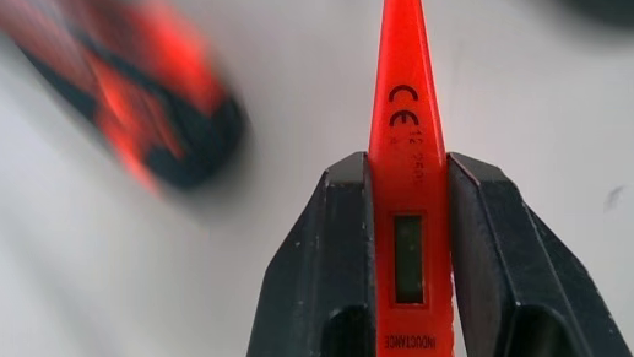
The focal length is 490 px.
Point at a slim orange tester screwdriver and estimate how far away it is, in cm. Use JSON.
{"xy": [407, 158], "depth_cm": 9.1}
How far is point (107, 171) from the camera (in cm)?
13.4
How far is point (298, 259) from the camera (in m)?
0.068
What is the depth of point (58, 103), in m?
0.134
